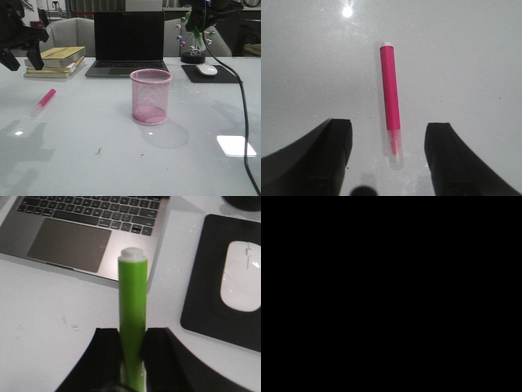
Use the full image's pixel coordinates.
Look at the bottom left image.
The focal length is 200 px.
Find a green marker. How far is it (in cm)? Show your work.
Location: (132, 318)
Edges: (119, 319), (145, 319)
Size in pixels = 145 - 119 = 26 px
Physical size ≈ 1.4 cm
Distance from the camera = focal length · physical size / size in pixels = 200 · 1.4 / 26 = 10.8 cm
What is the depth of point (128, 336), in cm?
10.4
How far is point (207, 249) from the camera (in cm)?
33.4
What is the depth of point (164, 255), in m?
0.341
